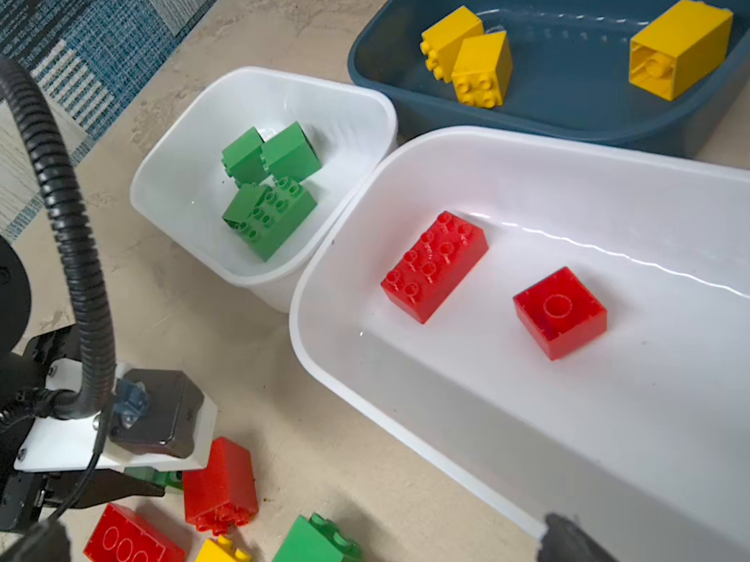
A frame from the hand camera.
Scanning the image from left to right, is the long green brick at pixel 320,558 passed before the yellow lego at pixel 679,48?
yes
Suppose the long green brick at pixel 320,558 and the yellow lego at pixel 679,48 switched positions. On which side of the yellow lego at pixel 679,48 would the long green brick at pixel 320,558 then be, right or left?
right
